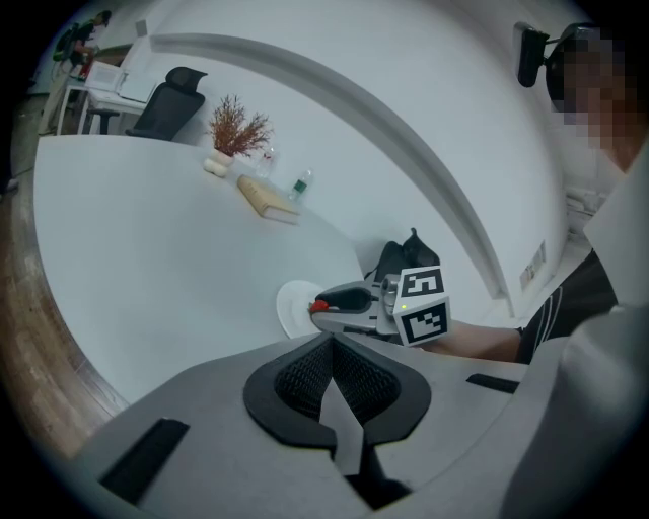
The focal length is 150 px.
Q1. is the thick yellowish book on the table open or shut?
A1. shut, lying flat

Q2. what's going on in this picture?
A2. a fisheye view over a curved white table shows black gripper jaws up front, another gripper with black and white markers near a white plate, and a person on the right, with a book, bottles and a dried plant further back.

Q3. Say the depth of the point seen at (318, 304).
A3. 238 mm

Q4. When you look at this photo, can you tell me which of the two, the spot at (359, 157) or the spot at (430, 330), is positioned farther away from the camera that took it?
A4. The spot at (359, 157)

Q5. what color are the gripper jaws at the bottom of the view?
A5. they're black.

